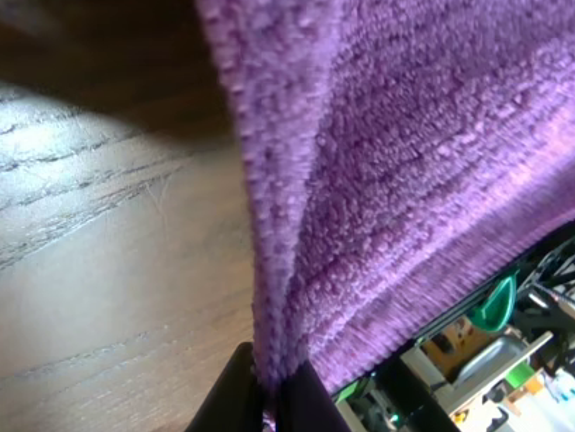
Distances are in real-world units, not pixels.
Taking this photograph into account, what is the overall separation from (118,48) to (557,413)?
3.821 meters

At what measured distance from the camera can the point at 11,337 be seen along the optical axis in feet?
0.401

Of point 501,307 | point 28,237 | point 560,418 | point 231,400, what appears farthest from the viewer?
point 560,418

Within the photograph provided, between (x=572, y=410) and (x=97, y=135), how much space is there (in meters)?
3.822

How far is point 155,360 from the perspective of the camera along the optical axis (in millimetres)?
180

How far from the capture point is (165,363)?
187 mm

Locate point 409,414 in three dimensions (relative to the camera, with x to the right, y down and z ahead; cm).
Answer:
(8.0, 13.0, 30.7)

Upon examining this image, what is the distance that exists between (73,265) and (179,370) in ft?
0.325

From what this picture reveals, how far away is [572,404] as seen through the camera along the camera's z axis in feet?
10.288

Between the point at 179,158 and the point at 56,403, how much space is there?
10.9 cm

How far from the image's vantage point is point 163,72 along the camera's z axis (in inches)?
3.68

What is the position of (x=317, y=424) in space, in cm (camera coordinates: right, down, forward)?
(0.4, 2.8, 6.2)

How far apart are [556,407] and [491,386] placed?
2.014 metres

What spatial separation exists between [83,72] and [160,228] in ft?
0.176

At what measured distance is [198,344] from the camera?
0.632ft

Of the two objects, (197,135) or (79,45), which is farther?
(197,135)

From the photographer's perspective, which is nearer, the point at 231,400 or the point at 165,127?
the point at 231,400

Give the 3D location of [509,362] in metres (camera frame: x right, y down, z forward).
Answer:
(0.789, 0.520, 1.674)

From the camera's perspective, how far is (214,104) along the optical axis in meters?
0.108

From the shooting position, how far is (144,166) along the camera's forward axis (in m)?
0.108

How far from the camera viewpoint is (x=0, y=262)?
0.103m

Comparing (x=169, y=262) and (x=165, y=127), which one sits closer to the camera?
(x=165, y=127)

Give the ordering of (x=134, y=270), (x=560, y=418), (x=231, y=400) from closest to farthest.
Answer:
(x=231, y=400) < (x=134, y=270) < (x=560, y=418)
